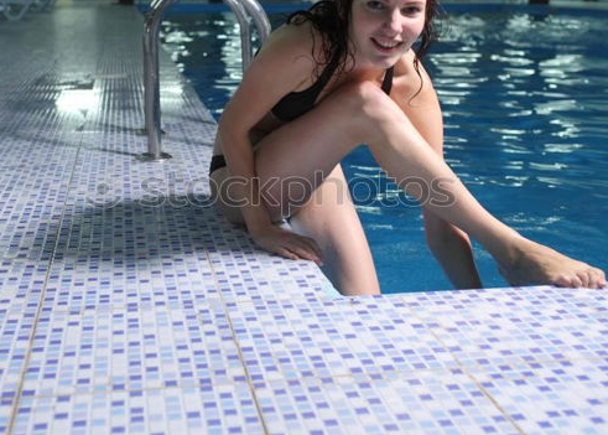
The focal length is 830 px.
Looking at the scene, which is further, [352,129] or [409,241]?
[409,241]

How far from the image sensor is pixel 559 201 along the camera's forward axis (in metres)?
3.75

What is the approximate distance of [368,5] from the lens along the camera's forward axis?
5.94 feet

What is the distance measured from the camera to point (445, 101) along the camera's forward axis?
6.26 meters

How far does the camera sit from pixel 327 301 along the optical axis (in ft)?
5.77

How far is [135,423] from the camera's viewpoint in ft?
4.10

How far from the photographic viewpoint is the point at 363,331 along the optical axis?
5.27ft

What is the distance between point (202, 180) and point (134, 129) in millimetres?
1104

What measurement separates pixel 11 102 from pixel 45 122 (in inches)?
31.7

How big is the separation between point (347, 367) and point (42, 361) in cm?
54

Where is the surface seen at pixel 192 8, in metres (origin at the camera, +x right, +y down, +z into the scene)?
(-2.48, -4.65, 18.33)

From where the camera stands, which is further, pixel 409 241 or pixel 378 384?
pixel 409 241

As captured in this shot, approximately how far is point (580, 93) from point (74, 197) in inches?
197

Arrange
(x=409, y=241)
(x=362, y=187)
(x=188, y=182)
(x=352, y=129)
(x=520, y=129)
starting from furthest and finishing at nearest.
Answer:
(x=520, y=129), (x=362, y=187), (x=409, y=241), (x=188, y=182), (x=352, y=129)

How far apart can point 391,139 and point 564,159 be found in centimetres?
280

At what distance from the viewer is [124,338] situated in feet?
5.13

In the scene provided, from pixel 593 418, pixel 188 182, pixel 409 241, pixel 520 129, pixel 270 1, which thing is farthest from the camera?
pixel 270 1

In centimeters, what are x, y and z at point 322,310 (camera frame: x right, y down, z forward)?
(4, 19, 171)

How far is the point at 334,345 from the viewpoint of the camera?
5.05 ft

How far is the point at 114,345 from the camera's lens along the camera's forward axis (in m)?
1.54

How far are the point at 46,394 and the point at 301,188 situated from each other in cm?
95

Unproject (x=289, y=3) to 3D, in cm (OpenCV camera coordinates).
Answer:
(-37, -538, 2079)

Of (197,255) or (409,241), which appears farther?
(409,241)
